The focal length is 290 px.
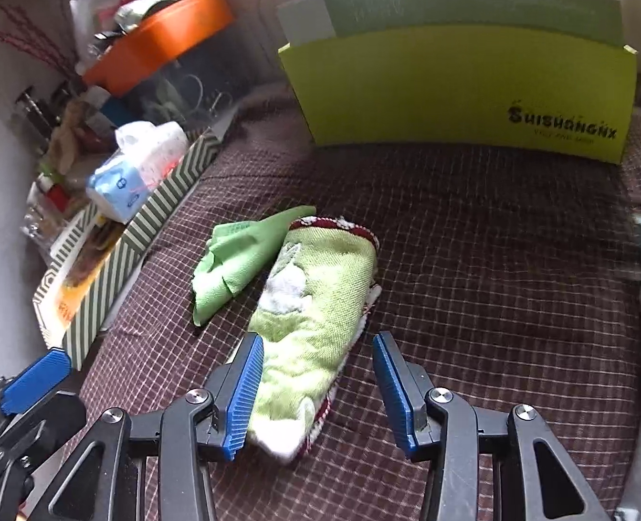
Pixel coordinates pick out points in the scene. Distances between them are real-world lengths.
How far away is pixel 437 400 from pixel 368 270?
70mm

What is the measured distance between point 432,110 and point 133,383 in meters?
0.292

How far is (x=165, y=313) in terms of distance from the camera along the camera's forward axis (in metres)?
0.199

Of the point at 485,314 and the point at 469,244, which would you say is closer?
the point at 485,314

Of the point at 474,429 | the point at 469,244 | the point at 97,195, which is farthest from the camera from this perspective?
the point at 97,195

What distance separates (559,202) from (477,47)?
0.109m

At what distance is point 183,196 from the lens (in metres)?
0.312

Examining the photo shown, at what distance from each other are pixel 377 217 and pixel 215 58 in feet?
1.398

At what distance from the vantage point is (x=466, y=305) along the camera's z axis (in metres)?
0.132

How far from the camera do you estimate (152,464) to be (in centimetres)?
13.1

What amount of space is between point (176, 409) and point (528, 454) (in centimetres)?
9.6

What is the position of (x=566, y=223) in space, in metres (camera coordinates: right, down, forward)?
(0.148, -0.023, 0.130)

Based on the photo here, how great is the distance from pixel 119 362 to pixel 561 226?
330 mm

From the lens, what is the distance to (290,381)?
0.105 metres

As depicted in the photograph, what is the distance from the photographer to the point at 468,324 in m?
0.127

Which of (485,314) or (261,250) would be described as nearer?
(485,314)

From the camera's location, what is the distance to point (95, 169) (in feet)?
1.374

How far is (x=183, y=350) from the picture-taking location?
17.1cm

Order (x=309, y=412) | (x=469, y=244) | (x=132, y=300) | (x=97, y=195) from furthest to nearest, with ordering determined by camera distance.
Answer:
1. (x=97, y=195)
2. (x=132, y=300)
3. (x=469, y=244)
4. (x=309, y=412)

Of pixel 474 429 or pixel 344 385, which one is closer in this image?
pixel 474 429

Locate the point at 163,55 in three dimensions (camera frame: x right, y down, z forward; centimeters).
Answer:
(-21.2, -28.0, 28.5)

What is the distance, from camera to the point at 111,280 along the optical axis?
0.805 feet

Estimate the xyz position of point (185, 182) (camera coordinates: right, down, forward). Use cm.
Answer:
(-15.8, -9.2, 31.0)
